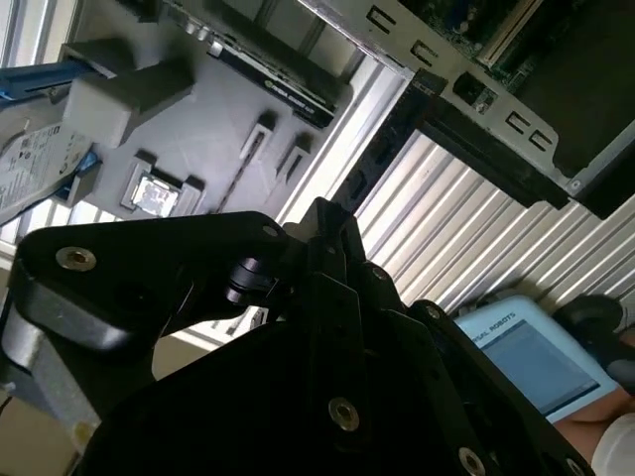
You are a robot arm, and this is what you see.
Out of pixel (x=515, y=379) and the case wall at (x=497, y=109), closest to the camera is the case wall at (x=497, y=109).
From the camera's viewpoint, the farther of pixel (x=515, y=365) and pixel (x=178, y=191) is pixel (x=515, y=365).
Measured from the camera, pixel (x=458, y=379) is 0.099m away.
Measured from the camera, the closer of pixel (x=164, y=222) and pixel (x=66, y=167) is pixel (x=164, y=222).
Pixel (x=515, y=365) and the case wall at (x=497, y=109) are 0.375m apart.
